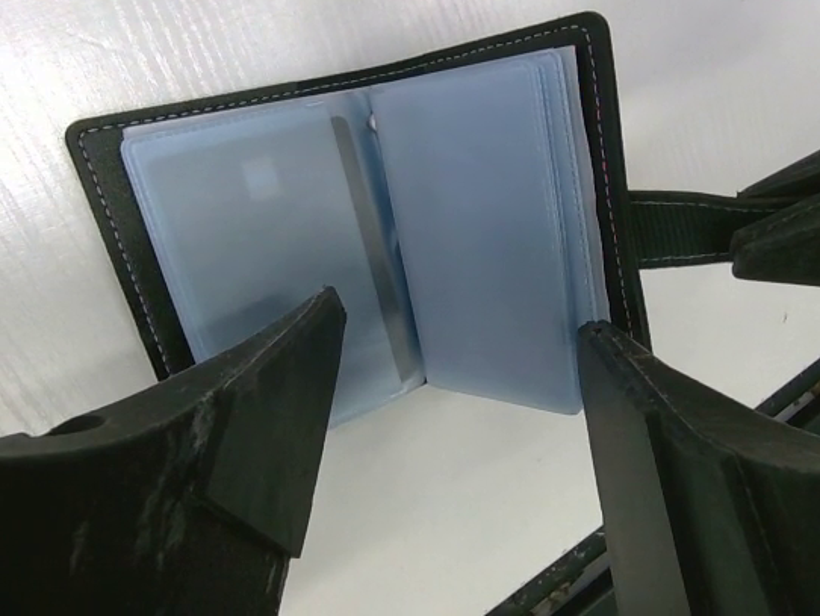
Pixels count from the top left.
the card holder at (445, 185) sideways distance from gripper = 4 millimetres to the left
depth of the card holder at (445, 185) = 161 millimetres
